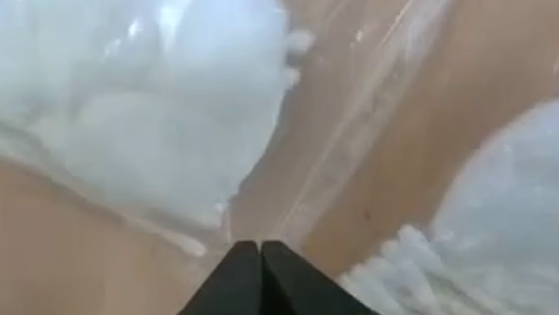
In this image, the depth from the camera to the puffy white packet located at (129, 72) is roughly 0.132m.
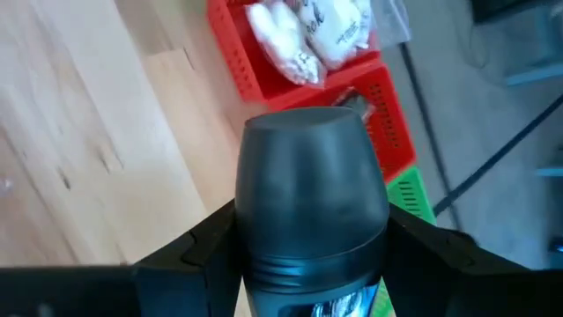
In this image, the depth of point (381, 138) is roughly 0.327m.
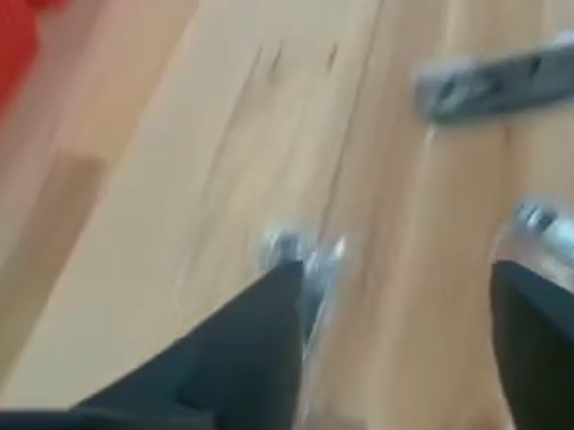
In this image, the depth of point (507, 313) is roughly 0.093m.
